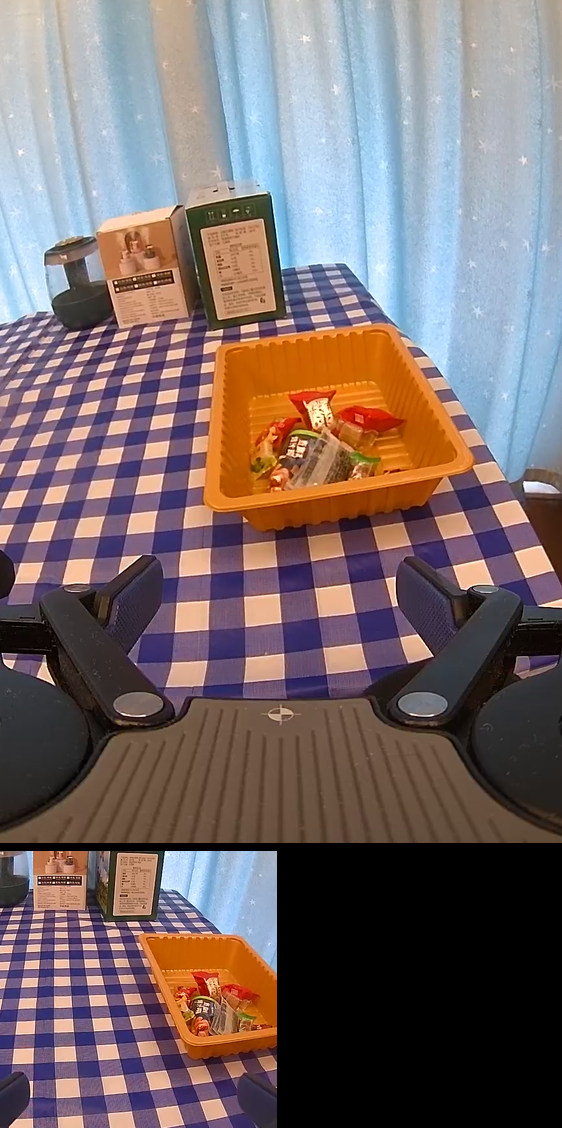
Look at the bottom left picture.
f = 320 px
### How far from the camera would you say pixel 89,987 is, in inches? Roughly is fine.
Approximately 21in.

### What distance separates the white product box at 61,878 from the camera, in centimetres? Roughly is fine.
It's 73cm away.

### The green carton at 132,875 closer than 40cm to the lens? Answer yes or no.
No.

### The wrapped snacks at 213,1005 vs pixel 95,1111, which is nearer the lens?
Pixel 95,1111 is closer.

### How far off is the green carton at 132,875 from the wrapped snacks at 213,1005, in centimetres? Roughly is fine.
Just about 37cm.

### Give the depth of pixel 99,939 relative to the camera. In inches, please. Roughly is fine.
Depth: 26in.

